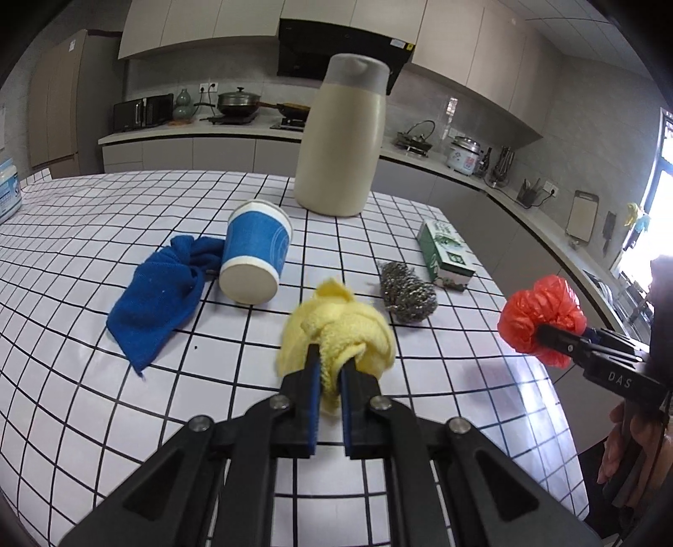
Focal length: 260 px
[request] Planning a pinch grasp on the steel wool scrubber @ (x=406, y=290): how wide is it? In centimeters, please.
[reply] 4.8
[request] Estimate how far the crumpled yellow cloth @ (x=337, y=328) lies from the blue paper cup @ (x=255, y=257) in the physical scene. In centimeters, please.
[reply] 11.1
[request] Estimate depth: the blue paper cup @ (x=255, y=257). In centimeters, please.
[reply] 19.8
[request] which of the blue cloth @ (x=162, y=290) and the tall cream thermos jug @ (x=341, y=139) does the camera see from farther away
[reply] tall cream thermos jug
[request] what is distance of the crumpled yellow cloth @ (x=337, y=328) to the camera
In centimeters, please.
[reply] 11.6
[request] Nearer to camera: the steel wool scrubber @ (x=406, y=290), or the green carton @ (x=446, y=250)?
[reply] steel wool scrubber
